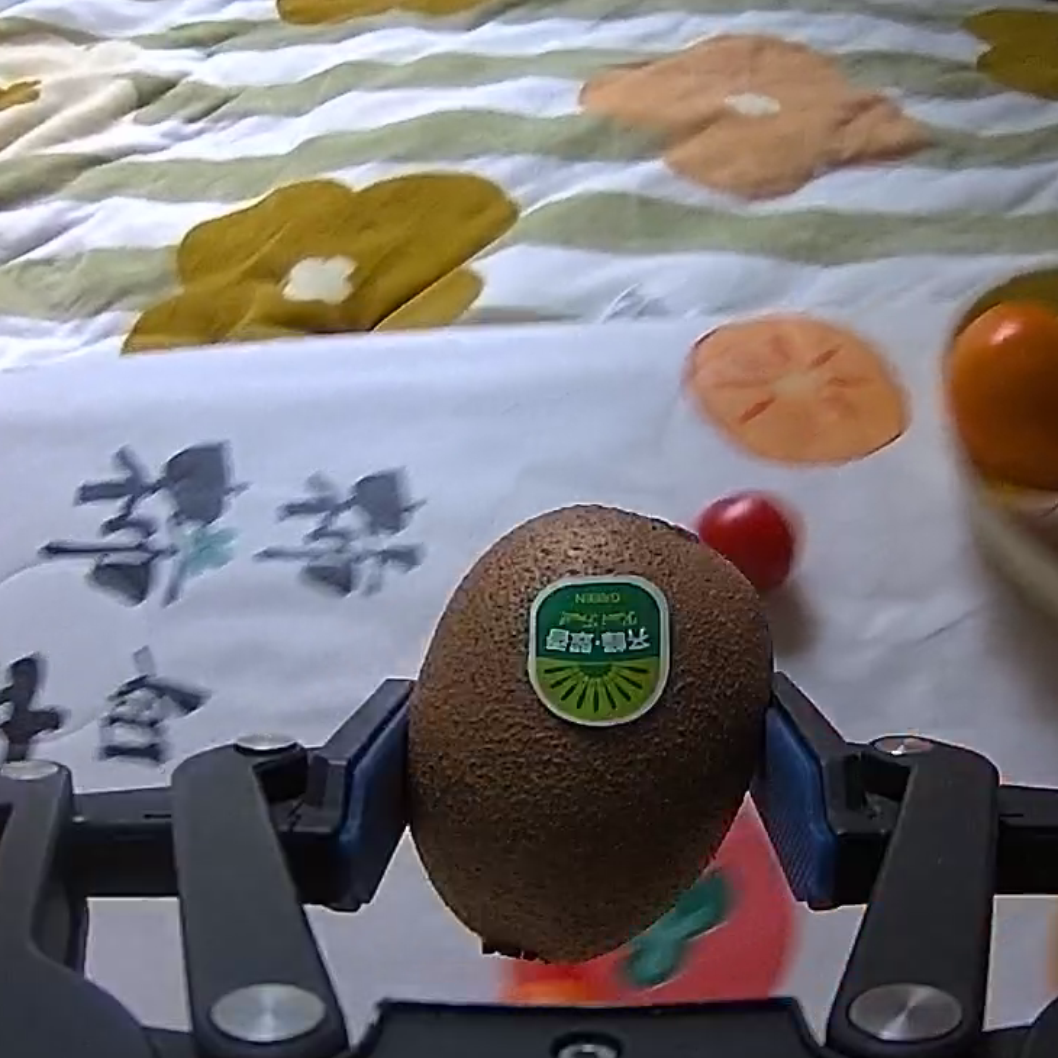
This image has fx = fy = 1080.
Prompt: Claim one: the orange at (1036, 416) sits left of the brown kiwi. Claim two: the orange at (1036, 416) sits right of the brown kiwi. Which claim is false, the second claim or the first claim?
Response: the first claim

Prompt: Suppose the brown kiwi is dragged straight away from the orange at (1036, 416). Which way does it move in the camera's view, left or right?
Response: left

